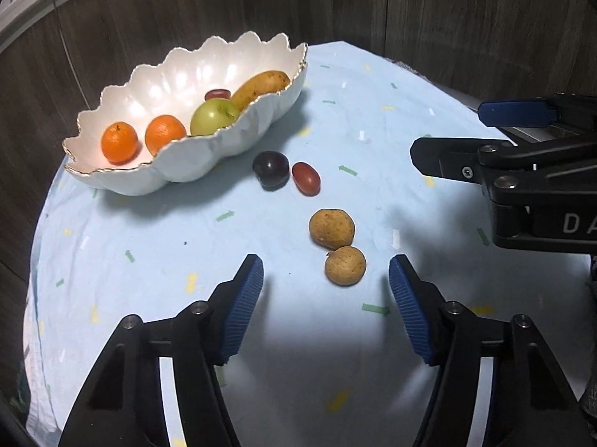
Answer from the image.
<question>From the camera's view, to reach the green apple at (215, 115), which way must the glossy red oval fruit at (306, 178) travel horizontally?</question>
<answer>left</answer>
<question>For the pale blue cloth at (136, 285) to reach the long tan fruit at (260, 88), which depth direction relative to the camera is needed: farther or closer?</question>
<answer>farther</answer>
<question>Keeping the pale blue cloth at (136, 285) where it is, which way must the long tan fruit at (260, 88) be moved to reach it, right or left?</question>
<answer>left</answer>
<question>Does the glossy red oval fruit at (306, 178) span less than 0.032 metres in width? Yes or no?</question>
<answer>yes</answer>
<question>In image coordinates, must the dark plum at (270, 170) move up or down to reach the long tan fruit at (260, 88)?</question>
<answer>up</answer>
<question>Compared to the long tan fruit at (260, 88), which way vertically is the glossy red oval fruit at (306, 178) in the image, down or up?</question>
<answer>down</answer>
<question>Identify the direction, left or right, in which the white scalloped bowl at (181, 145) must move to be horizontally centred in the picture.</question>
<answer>right</answer>
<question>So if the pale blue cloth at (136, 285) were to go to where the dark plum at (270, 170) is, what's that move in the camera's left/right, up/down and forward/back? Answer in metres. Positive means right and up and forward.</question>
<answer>(0.094, 0.082, 0.048)</answer>
